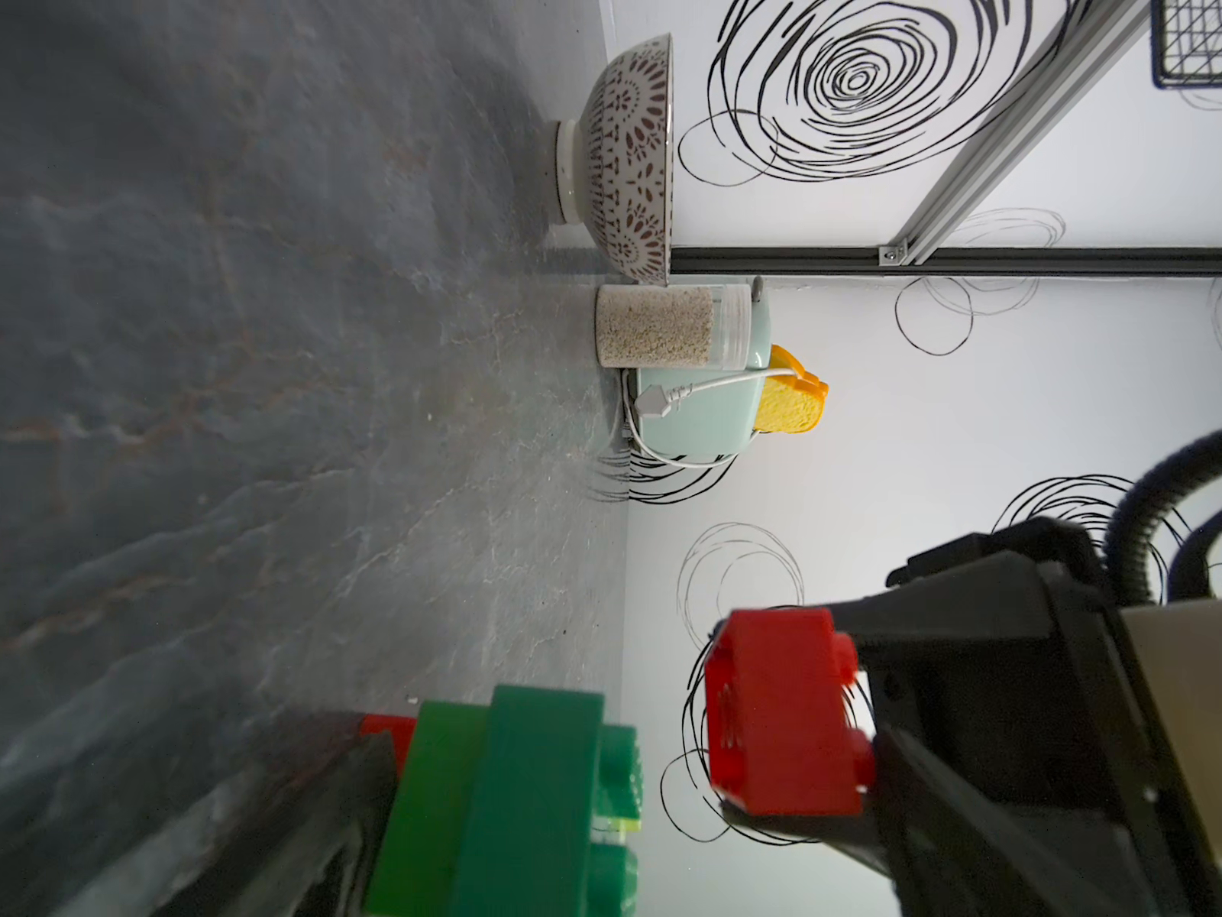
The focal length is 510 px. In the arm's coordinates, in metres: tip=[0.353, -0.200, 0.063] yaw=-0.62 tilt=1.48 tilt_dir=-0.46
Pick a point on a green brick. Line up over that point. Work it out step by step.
Green brick: pixel (411, 886)
Going straight down, the gripper lands at: (628, 753)
Offset right in the image ≈ -0.024 m
Offset up in the image ≈ 0.000 m
Image right, in the arm's axes = (cos(yaw), sin(yaw)) = (cos(-0.62), sin(-0.62)) = (0.814, -0.581)
Image up, in the arm's axes = (-sin(yaw), cos(yaw)) = (0.581, 0.814)
Move = offset right · image right + offset up · image up = -0.024 · (0.814, -0.581) + 0.000 · (0.581, 0.814) = (-0.020, 0.014) m
Target = tip + move = (0.353, -0.200) + (-0.020, 0.014) = (0.333, -0.186) m
Distance to move = √((-0.020)² + 0.014²) = 0.024 m
Lined up before the move (within 0.02 m)? 0.024 ≥ 0.02, so no
